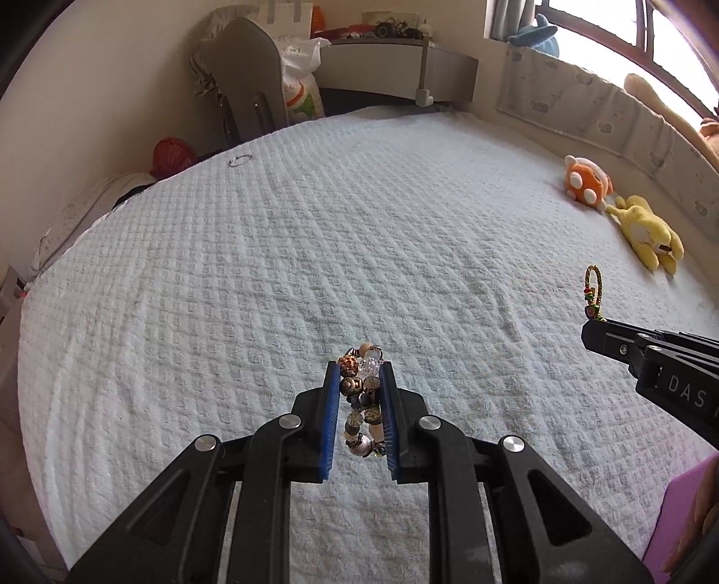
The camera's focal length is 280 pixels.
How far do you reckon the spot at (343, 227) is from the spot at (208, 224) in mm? Best guess: 191 mm.
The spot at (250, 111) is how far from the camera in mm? Looks like 677 mm.
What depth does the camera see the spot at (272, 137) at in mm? Maybe 539 mm.
